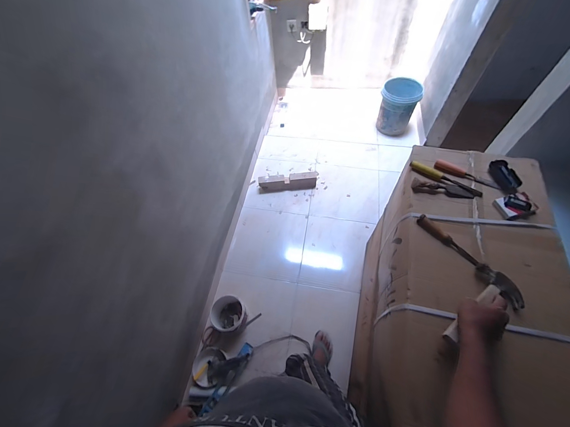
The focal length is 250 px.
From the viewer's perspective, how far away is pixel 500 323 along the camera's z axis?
530 millimetres

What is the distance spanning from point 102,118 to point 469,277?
1.082 meters

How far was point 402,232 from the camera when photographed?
0.814 meters

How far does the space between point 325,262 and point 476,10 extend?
1747 mm

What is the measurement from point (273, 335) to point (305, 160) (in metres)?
1.318

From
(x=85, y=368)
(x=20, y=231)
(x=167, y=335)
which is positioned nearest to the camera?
(x=20, y=231)

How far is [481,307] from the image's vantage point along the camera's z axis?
528 millimetres

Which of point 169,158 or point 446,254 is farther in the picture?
point 169,158

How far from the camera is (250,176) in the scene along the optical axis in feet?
6.532

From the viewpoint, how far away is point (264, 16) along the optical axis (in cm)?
178.4

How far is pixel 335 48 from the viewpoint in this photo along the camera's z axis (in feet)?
7.001

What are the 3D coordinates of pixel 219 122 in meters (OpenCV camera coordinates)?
(-0.348, -0.483, 1.336)

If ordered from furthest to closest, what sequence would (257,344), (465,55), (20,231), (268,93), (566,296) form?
(268,93)
(465,55)
(257,344)
(566,296)
(20,231)

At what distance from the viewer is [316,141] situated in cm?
213.7

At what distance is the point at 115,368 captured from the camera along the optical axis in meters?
0.889

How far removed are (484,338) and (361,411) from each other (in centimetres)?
63.5

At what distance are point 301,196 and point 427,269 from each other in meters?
1.247

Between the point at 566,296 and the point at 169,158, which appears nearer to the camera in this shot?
the point at 566,296

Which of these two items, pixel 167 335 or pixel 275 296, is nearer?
pixel 167 335

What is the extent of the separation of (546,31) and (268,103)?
175.5cm

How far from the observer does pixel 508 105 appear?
1523mm

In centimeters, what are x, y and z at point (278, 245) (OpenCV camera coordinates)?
(-4.1, 21.2, 167.7)

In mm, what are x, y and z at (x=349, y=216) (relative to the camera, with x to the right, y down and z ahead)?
(450, 20, 1764)
